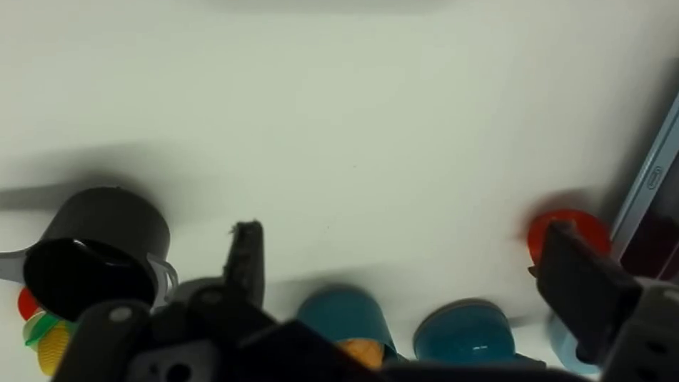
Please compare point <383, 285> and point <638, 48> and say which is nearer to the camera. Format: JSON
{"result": "point <638, 48>"}
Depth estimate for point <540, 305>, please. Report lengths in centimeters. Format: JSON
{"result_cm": 70.4}
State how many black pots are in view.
One black pot
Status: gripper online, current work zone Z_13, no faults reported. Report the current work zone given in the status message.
Z_13
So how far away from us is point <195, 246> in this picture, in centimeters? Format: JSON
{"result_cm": 55.0}
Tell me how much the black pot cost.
I can't tell what the black pot cost from a photo.
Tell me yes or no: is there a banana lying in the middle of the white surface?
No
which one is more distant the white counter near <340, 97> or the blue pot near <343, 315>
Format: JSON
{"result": "blue pot"}
